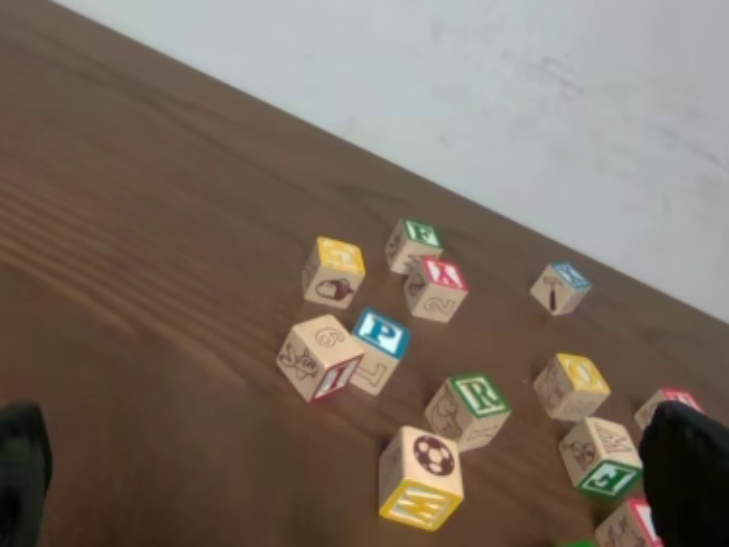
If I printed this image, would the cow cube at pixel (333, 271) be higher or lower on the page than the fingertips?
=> Higher.
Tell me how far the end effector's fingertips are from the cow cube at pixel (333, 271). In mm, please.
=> 293 mm.
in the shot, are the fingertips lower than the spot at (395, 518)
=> No.
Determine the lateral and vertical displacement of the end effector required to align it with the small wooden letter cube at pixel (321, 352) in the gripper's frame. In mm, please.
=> 10 mm to the left, then 131 mm down.
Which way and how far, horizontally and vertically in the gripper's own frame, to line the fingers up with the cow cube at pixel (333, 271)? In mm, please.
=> 5 mm to the left, then 129 mm down.
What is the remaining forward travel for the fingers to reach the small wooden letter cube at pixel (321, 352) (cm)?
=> 18.6 cm.
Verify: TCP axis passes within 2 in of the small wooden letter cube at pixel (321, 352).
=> No.
